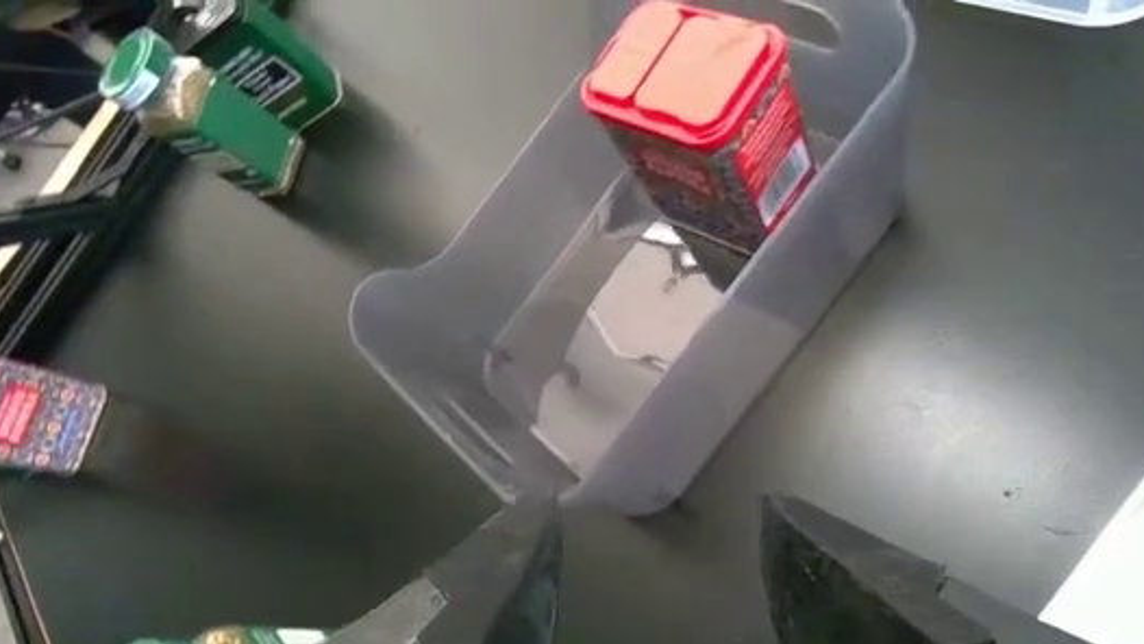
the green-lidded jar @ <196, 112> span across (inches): 2
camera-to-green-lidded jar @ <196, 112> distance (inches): 17
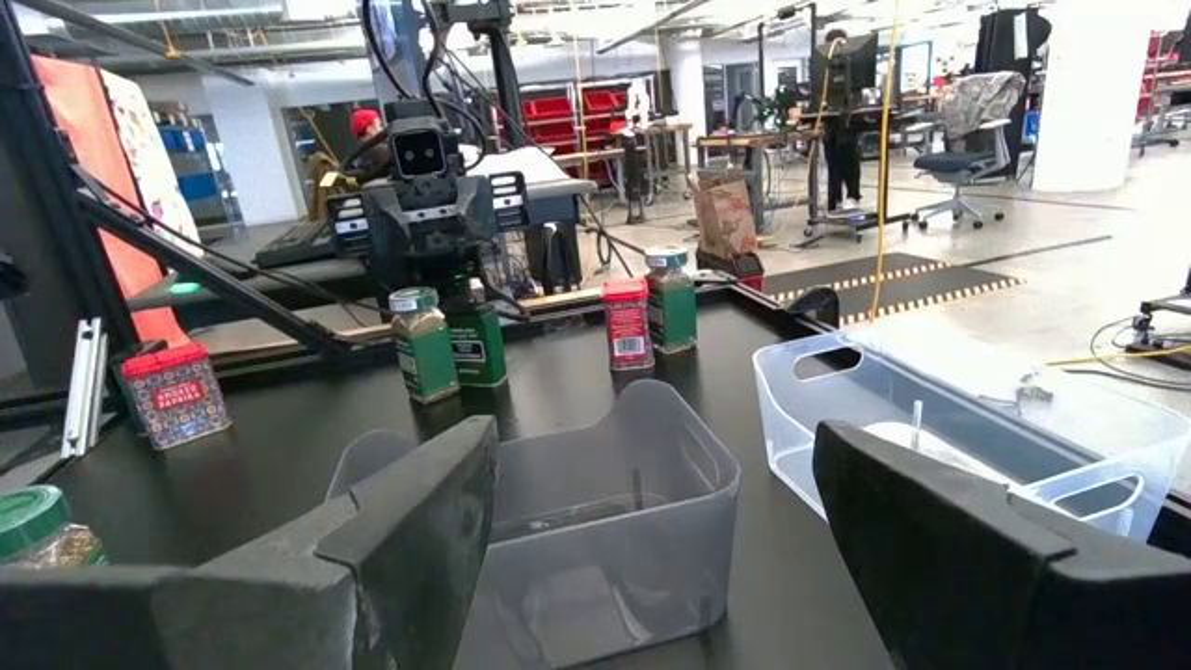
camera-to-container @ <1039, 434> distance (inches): 15
